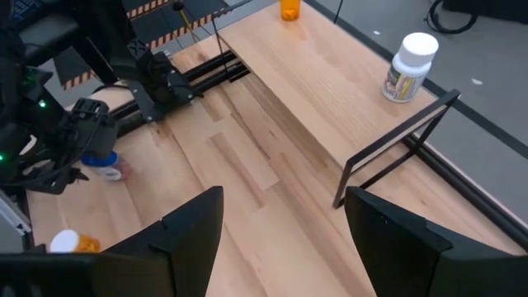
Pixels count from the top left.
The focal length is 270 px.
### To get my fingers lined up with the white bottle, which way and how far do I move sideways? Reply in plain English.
Approximately 189mm to the right.

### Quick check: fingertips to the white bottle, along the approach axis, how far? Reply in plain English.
276mm or so.

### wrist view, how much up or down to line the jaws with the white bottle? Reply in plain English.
46mm up in the wrist view.

